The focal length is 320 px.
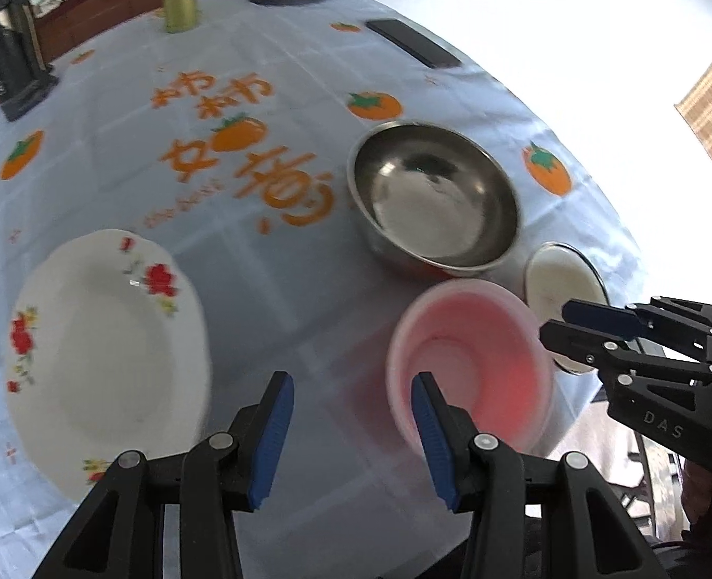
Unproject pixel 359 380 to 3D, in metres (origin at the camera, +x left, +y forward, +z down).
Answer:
(-0.002, 0.205, 0.060)

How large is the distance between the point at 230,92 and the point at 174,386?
301mm

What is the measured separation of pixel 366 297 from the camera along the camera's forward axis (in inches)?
8.88

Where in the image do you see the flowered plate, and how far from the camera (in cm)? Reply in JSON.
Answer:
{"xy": [102, 355], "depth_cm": 17.1}

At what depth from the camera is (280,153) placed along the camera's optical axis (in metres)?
0.26

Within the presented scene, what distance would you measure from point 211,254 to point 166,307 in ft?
0.20

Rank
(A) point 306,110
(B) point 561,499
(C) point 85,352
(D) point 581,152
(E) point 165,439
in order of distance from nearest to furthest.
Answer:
(B) point 561,499, (E) point 165,439, (C) point 85,352, (A) point 306,110, (D) point 581,152

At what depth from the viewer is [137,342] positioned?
7.06 inches

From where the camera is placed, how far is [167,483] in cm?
6.0

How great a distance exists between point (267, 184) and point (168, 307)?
0.429 feet

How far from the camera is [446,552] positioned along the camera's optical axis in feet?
0.55

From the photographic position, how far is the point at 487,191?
227mm

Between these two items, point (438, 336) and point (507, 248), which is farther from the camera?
point (438, 336)

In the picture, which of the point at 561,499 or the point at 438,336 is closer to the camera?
the point at 561,499

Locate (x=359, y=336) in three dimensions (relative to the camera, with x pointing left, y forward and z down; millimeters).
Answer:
(-2, 215, 32)

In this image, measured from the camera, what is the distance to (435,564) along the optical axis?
163 mm

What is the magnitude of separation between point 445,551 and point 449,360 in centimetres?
14.8

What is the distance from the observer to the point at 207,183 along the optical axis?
23.7cm
